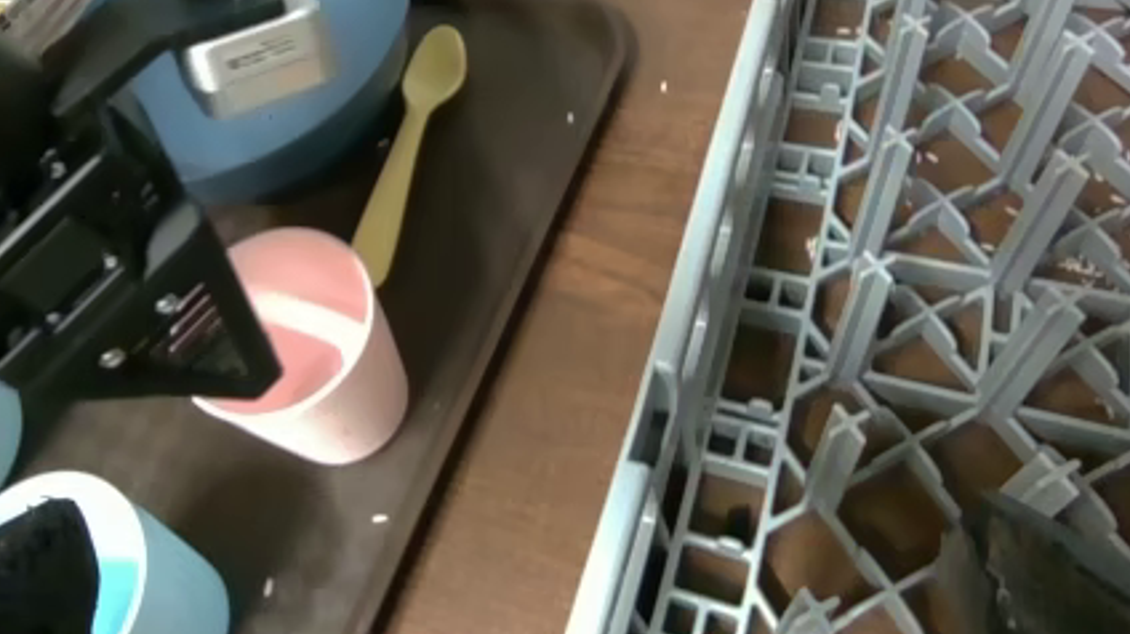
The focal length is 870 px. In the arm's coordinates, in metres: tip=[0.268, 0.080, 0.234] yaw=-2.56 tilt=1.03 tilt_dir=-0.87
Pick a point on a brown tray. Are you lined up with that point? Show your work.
Brown tray: at (265, 510)
Going straight down, the gripper lands: below the picture
Offset right in the picture ~ -0.151 m
Offset up in the picture ~ 0.087 m
Picture right, in the arm's axes = (cos(yaw), sin(yaw)) = (cos(-2.56), sin(-2.56)) = (-0.836, -0.549)
Picture up, in the arm's axes = (-sin(yaw), cos(yaw)) = (0.549, -0.836)
Move = offset right * picture right + offset up * picture up = -0.151 * (-0.836, -0.549) + 0.087 * (0.549, -0.836) = (0.174, 0.010) m
New position = tip + move = (0.268, 0.080) + (0.174, 0.010) = (0.442, 0.090) m
Distance to move = sqrt(0.174**2 + 0.010**2) = 0.174 m
Lined up (within 0.02 m)? 0.174 >= 0.02, so no
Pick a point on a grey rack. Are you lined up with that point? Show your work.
Grey rack: at (1019, 283)
Going straight down, the gripper lands: below the picture
Offset right in the picture ~ 0.156 m
Offset up in the picture ~ 0.151 m
Picture right, in the arm's axes = (cos(yaw), sin(yaw)) = (cos(-2.56), sin(-2.56)) = (-0.836, -0.549)
Picture up, in the arm's axes = (-sin(yaw), cos(yaw)) = (0.549, -0.836)
Move = offset right * picture right + offset up * picture up = 0.156 * (-0.836, -0.549) + 0.151 * (0.549, -0.836) = (-0.048, -0.212) m
New position = tip + move = (0.268, 0.080) + (-0.048, -0.212) = (0.220, -0.132) m
Distance to move = sqrt((-0.048)**2 + (-0.212)**2) = 0.217 m
Lined up (within 0.02 m)? 0.217 >= 0.02, so no
